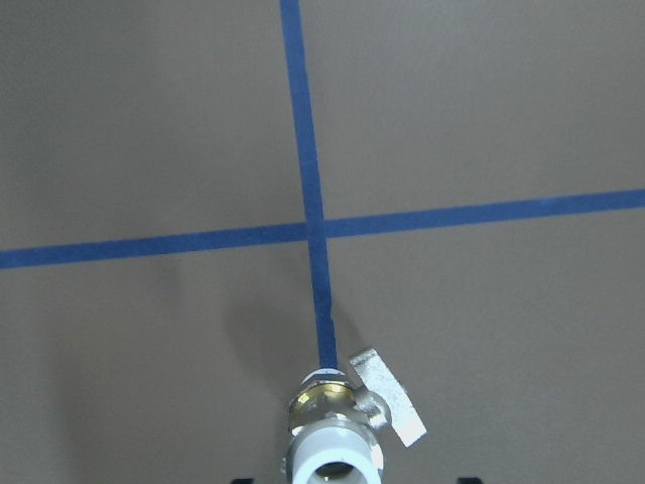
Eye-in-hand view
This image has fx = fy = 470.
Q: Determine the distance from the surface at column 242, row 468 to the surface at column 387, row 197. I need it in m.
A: Close to 0.173 metres.
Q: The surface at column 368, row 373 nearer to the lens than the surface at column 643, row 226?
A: Yes
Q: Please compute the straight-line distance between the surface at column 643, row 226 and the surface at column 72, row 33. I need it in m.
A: 0.325 metres
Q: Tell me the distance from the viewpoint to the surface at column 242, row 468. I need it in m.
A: Looks like 0.265 metres.
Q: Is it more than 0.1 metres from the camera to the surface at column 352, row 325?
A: Yes
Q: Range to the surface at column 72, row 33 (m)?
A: Somewhere near 0.247 metres.
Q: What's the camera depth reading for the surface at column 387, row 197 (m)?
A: Roughly 0.254 metres from the viewpoint.
